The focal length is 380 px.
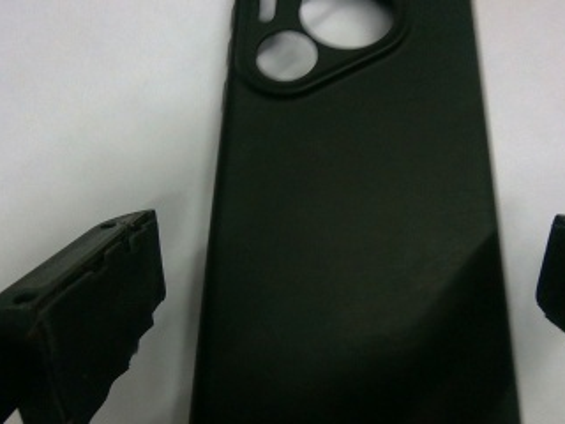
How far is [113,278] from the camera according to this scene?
0.07 m

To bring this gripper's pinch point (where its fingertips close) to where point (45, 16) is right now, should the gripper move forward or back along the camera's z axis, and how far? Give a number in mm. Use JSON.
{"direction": "forward", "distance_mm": 19}

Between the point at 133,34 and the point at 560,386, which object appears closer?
the point at 560,386

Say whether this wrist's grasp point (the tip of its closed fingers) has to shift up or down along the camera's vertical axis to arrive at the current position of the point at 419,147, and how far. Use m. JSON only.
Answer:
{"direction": "up", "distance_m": 0.025}

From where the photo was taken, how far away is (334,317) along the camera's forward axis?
90 millimetres

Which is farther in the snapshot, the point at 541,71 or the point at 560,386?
the point at 541,71

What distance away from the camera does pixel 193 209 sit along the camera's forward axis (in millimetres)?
110

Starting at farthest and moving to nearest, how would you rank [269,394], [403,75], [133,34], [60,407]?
[133,34] → [403,75] → [269,394] → [60,407]

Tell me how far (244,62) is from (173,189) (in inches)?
1.62

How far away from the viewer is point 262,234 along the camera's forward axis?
96mm

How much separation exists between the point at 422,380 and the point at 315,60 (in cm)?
8.9

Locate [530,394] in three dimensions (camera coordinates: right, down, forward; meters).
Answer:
(0.063, 0.046, 0.091)

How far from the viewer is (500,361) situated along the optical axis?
8.9 cm

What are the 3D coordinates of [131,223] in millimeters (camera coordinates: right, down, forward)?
(-29, 2, 75)

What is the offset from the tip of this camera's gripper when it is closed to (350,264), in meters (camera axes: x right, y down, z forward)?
(-0.002, 0.005, -0.019)

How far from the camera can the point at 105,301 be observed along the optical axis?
0.07 metres

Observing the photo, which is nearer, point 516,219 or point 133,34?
point 516,219

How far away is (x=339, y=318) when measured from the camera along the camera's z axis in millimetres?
90

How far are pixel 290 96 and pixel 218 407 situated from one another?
80mm

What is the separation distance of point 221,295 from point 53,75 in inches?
3.55

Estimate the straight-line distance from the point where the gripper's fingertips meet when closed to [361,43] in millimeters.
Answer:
62

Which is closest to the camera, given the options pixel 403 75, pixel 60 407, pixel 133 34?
pixel 60 407

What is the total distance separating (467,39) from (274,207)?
0.255 feet

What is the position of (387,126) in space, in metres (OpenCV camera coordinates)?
(0.029, -0.024, 0.103)

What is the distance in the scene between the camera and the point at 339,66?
0.11 metres

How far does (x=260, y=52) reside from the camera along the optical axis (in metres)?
0.11

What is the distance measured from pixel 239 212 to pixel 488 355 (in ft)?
0.23
